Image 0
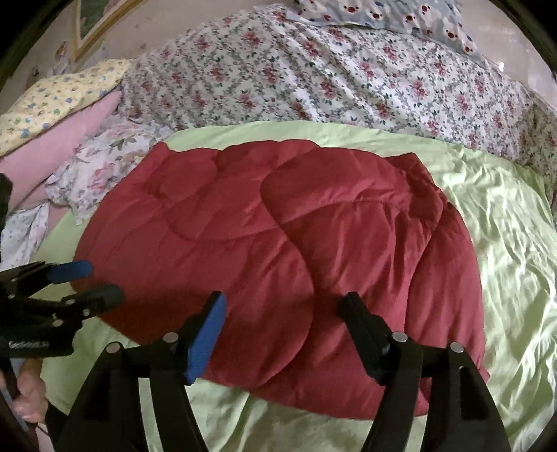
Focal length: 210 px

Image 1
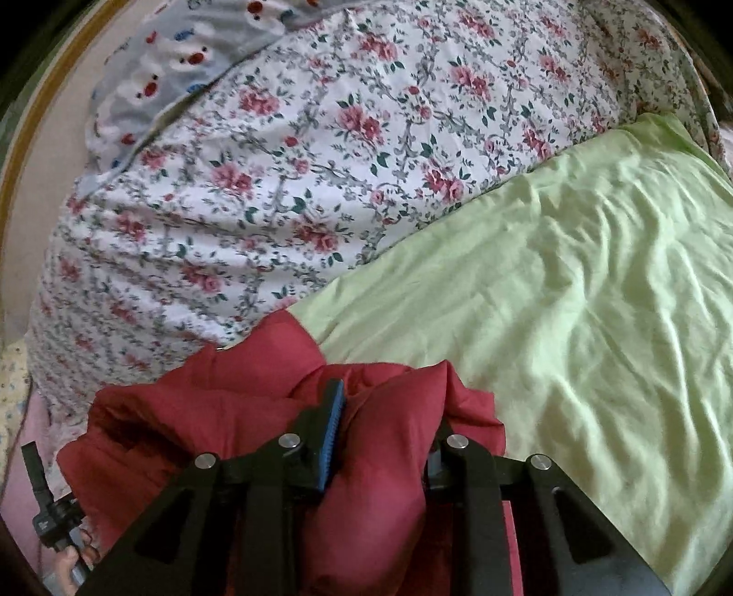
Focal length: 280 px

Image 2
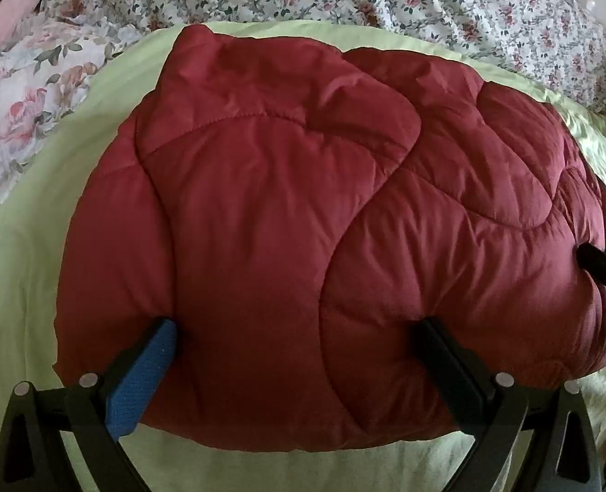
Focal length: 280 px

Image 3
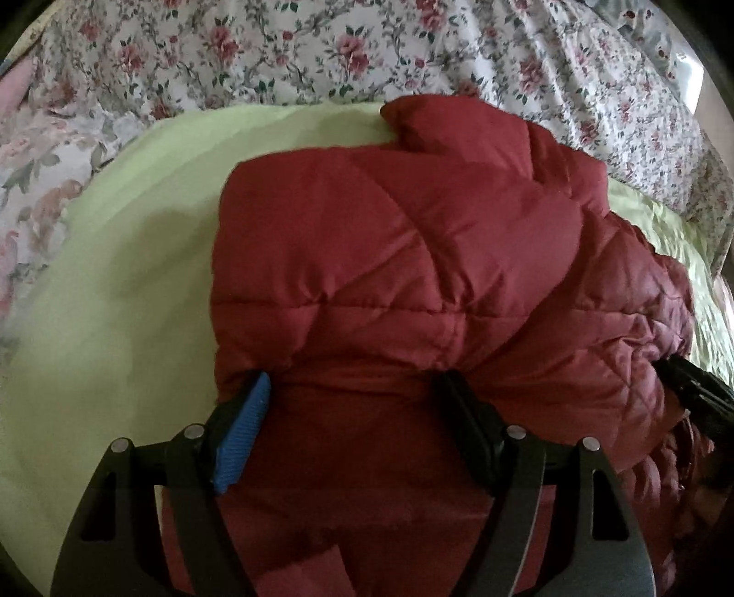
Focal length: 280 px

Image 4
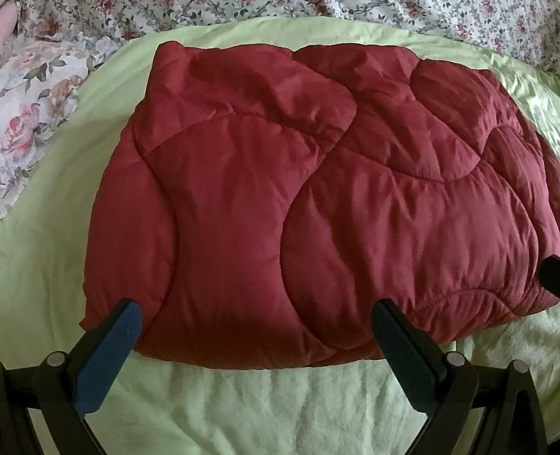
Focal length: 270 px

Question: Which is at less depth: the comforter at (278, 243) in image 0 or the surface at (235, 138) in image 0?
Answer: The comforter at (278, 243) in image 0.

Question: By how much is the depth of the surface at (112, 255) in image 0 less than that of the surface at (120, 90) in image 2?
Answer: 11.9 cm.

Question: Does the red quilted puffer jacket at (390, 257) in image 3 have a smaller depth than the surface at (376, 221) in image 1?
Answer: Yep.

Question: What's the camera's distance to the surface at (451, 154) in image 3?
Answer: 18.2 cm.

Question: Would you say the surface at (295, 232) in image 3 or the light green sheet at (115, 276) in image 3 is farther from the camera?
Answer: The light green sheet at (115, 276) in image 3.

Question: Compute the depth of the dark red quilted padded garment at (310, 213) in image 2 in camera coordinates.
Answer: 11.2 cm.

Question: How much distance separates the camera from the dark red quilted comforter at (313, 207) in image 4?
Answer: 15.1 cm.

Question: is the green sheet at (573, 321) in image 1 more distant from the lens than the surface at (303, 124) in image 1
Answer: Nope.

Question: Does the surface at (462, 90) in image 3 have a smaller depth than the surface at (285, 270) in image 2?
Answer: Nope.

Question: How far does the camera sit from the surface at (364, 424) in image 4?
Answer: 16.7 cm.

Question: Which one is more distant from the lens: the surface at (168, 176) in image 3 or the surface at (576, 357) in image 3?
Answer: The surface at (168, 176) in image 3.

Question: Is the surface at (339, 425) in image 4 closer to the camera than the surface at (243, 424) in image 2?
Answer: Nope.

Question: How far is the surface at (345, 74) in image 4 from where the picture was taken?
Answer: 21.9 cm.

